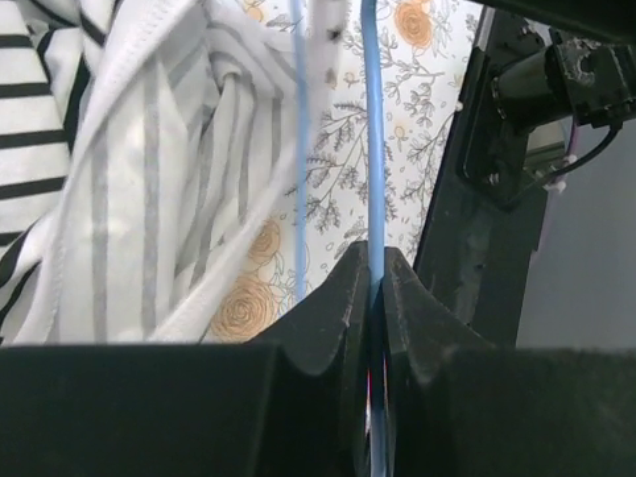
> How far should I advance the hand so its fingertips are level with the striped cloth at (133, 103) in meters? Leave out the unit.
0.064
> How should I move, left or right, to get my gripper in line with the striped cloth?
left
